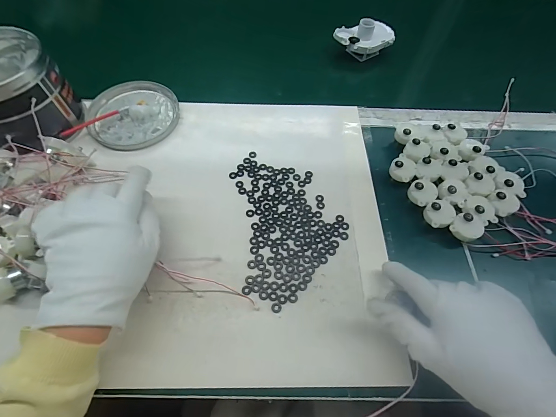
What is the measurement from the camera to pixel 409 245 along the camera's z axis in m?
0.343

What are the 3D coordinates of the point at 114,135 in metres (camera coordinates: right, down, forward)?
(-0.238, -0.106, 0.412)

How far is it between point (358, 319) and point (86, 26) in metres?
1.611

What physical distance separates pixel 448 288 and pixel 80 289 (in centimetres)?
30.5

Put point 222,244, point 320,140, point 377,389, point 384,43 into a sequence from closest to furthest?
1. point 377,389
2. point 222,244
3. point 320,140
4. point 384,43

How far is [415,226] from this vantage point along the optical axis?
0.355 m

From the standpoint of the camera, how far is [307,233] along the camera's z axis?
1.123 feet

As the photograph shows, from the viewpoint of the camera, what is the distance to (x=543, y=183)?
14.71 inches

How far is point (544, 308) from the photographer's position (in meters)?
0.298

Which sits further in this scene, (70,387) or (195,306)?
(195,306)

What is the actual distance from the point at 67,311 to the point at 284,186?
25.6 centimetres

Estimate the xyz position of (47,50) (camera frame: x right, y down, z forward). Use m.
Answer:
(-0.954, -0.655, 1.172)

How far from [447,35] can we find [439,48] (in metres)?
0.033

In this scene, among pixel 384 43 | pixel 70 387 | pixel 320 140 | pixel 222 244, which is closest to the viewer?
pixel 70 387

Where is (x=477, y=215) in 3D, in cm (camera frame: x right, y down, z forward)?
(23.3, 0.8, 33.1)

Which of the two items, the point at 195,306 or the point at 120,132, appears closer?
the point at 195,306

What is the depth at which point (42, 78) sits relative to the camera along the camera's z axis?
34.3 cm

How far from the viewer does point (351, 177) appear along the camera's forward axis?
1.259ft

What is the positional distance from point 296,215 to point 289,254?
53 millimetres

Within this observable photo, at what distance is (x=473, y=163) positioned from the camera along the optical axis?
367 mm

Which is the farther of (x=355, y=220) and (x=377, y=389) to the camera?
(x=355, y=220)

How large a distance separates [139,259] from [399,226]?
11.57 inches

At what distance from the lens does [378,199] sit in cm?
36.8
